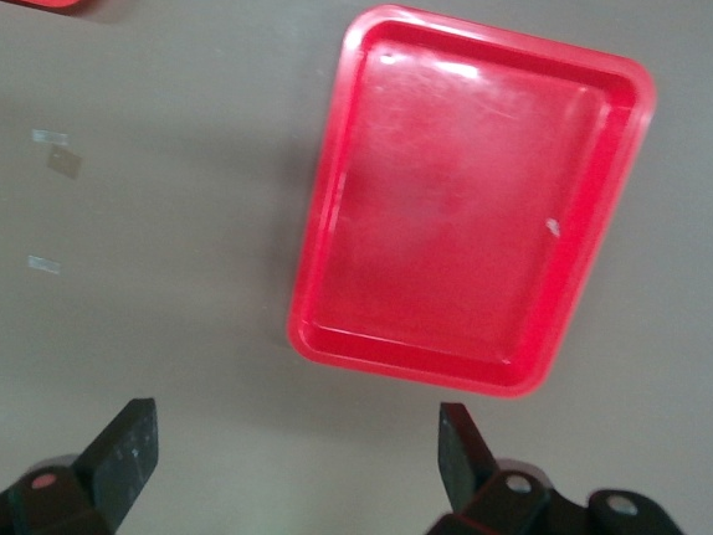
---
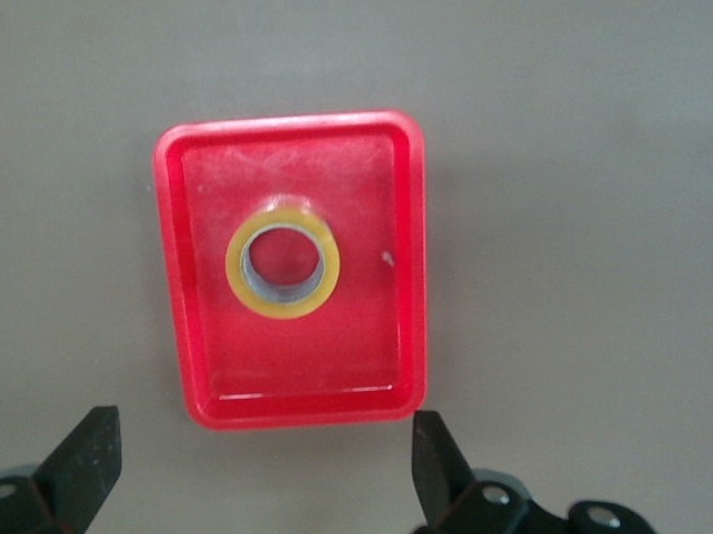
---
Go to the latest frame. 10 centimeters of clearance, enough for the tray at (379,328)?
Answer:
no
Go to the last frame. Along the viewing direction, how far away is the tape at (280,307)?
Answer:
I'd estimate 50.1 centimeters.
